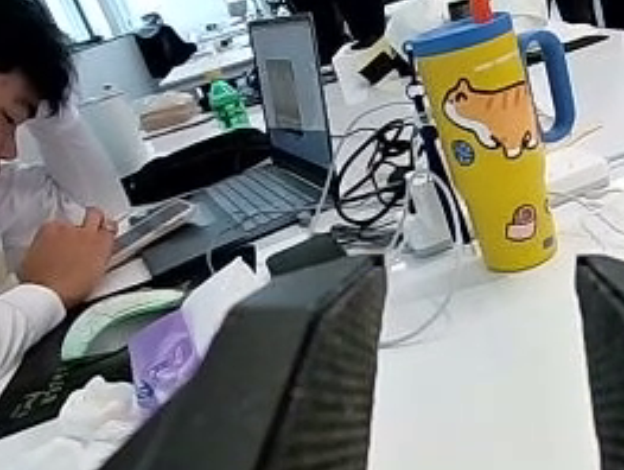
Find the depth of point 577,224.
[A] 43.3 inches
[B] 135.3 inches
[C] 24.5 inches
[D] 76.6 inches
C
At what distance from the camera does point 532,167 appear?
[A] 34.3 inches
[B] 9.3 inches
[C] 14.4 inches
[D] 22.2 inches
D
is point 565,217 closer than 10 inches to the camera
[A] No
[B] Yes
A
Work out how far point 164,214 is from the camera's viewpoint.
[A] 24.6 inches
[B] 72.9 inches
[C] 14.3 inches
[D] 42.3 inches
D
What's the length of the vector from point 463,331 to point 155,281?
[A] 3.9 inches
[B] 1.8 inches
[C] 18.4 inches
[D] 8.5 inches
C
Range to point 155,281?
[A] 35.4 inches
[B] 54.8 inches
A
